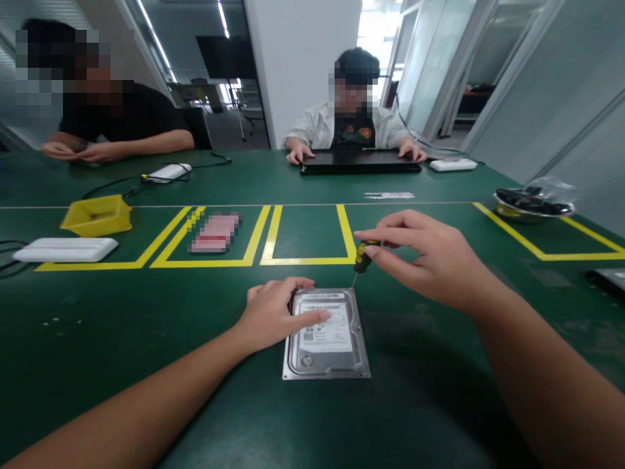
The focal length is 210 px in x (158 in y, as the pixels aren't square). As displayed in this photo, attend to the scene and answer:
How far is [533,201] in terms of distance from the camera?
1.593ft

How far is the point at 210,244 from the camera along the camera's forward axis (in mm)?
453

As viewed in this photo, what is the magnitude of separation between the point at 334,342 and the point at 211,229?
0.40m

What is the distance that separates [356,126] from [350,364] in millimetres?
1220

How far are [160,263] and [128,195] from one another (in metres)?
0.40

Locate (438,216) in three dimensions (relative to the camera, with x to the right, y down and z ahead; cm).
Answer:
(33.7, -6.5, 56.3)

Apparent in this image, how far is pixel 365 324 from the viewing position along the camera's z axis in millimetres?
313

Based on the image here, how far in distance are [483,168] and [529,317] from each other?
89.6cm

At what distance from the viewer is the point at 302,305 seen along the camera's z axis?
0.31 meters

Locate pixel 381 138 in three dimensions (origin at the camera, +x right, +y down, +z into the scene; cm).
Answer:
(34.0, -63.2, 106.4)

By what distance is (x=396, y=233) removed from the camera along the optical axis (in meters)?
0.19

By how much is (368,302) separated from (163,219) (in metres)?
0.54

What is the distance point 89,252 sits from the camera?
403 millimetres

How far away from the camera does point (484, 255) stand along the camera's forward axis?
1.401ft

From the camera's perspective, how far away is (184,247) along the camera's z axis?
45.0 cm

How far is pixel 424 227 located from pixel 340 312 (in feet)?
0.65

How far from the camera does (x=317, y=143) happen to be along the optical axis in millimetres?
1088

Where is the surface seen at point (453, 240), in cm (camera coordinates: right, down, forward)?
(11.5, 0.6, 17.0)
